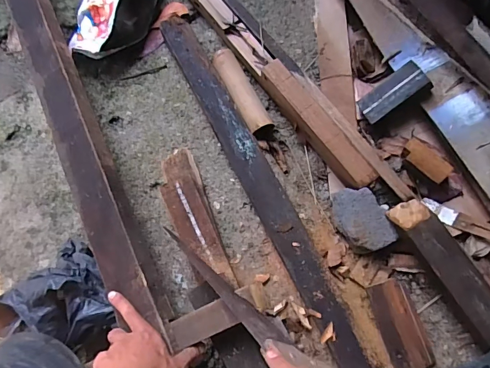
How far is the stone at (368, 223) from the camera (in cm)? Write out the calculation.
Edges: (346, 187), (376, 250)
Actual span ≈ 12.0 cm
Span in the image = √((376 − 346)² + (250 − 187)²) = 70 px
Focal length ≈ 390 px
Distance = focal length × actual span / span in the image = 390 × 12.0 / 70 = 66.9 cm
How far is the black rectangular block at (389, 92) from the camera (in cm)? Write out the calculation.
Edges: (361, 114), (422, 70)
Actual span ≈ 13.4 cm
Span in the image = √((422 − 361)² + (114 − 70)²) = 75 px
Distance = focal length × actual span / span in the image = 390 × 13.4 / 75 = 69.7 cm
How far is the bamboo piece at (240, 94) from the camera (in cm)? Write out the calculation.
Edges: (217, 50), (268, 139)
Actual span ≈ 20.0 cm
Span in the image = √((268 − 217)² + (139 − 50)²) = 103 px
Distance = focal length × actual span / span in the image = 390 × 20.0 / 103 = 75.7 cm
